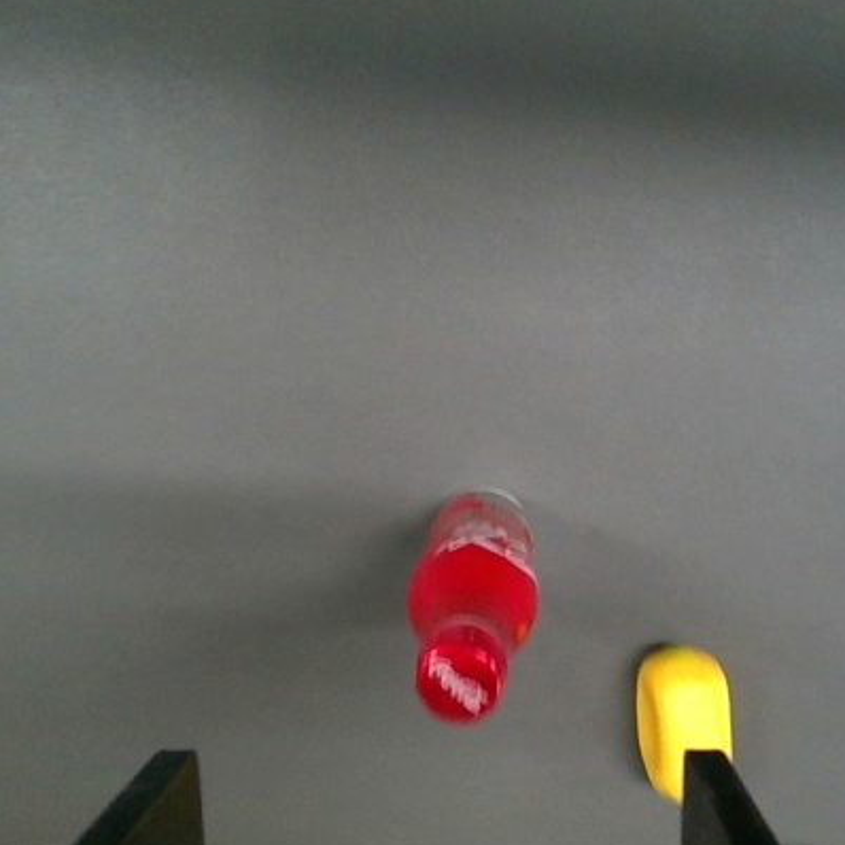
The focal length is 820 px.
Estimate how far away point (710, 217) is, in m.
0.40
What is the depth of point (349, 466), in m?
0.42
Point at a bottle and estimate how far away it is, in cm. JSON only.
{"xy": [476, 591], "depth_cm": 28.5}
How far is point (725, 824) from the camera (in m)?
0.11
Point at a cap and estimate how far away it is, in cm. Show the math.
Position in the image: (461, 665)
Opposite edges: (461, 625), (461, 722)
Apparent size = 722 - 625 = 97 px
Physical size: about 2.9 cm
Distance = focal length * physical size / apparent size = 820 * 2.9 / 97 = 24.5 cm
